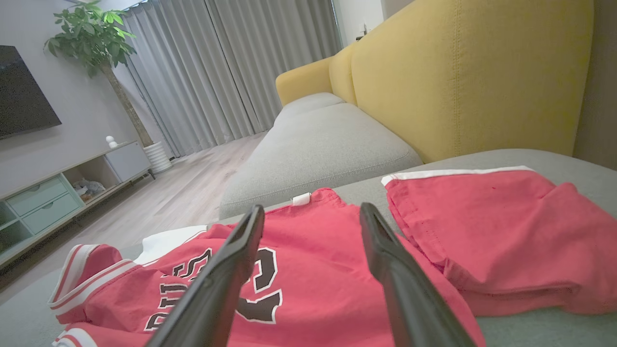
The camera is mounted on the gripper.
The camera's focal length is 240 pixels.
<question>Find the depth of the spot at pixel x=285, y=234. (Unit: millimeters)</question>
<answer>278 mm.</answer>
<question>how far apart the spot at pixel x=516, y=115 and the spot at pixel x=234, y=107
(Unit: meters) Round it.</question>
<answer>3.56 m.</answer>
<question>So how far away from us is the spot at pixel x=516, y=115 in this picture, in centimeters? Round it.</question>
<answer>47 cm.</answer>
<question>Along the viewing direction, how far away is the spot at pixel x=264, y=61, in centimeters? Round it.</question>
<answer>325 cm.</answer>
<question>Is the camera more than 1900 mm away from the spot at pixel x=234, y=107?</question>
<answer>Yes.</answer>
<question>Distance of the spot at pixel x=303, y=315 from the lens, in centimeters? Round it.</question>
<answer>17 cm.</answer>
